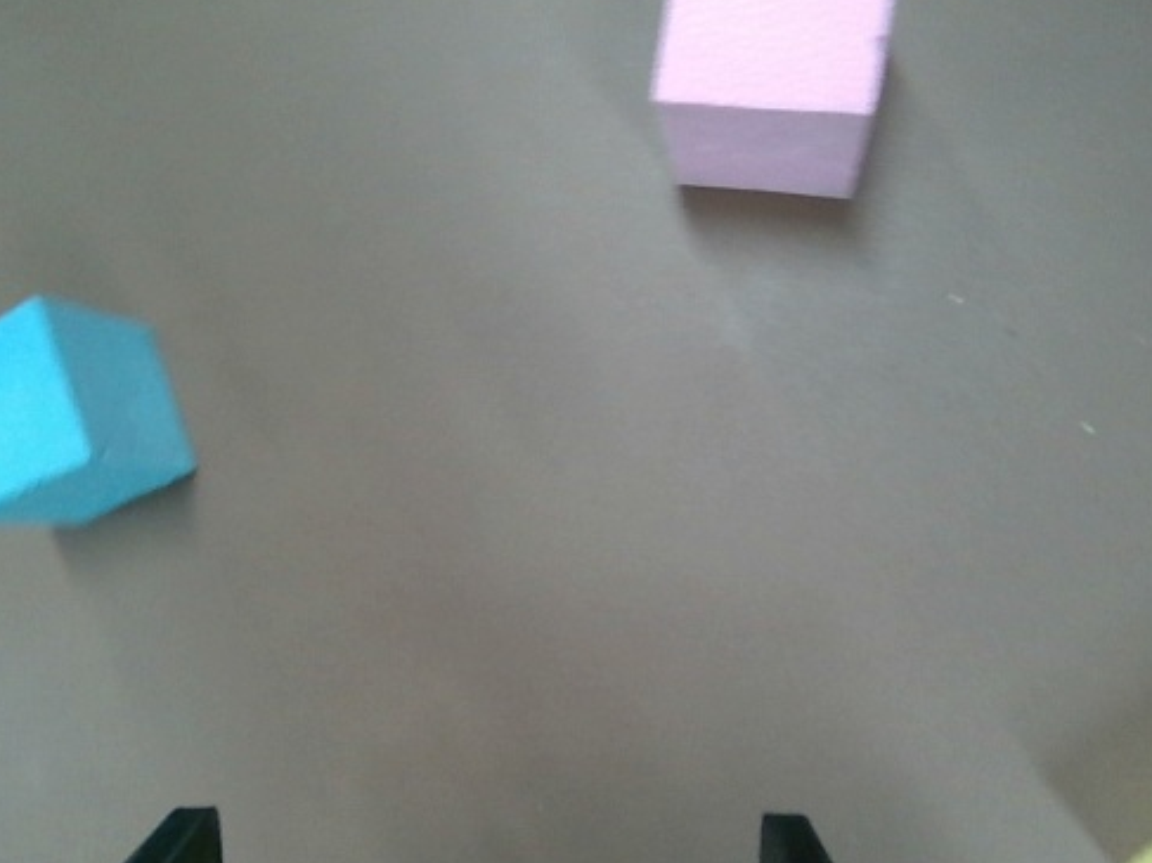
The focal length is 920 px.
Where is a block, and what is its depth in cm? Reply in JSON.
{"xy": [46, 412], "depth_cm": 30.7}
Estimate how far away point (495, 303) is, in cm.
33.1
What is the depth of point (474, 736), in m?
0.33
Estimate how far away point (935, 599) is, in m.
0.29
